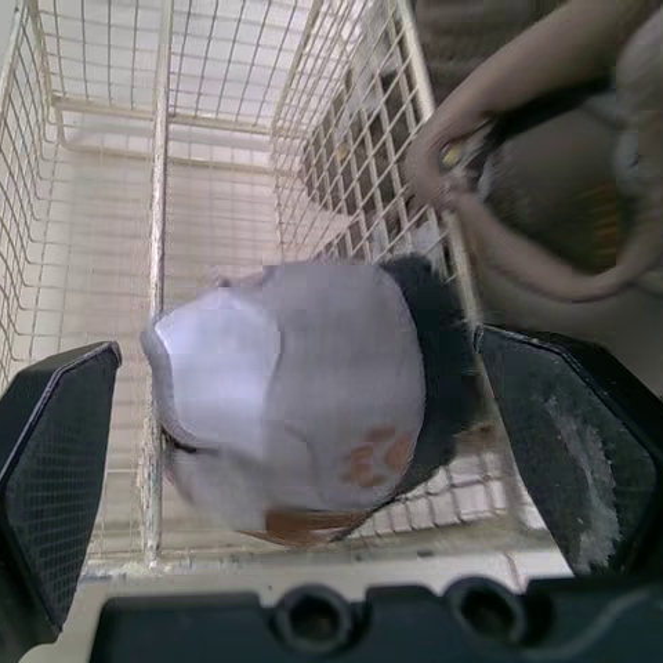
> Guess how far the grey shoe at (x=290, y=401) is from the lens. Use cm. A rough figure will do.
10 centimeters.
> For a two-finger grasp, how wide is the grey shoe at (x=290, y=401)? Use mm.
65 millimeters.
